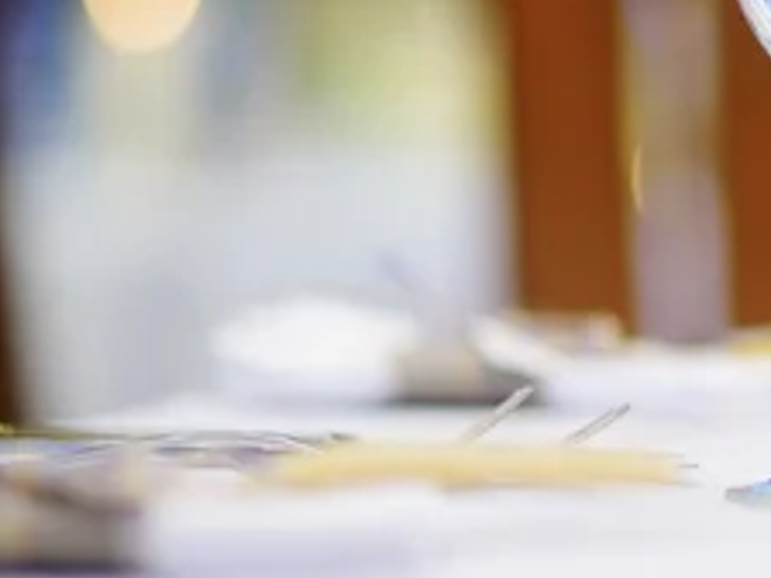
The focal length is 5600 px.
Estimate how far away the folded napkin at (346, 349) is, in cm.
162.0
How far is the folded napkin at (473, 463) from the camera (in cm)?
137.2
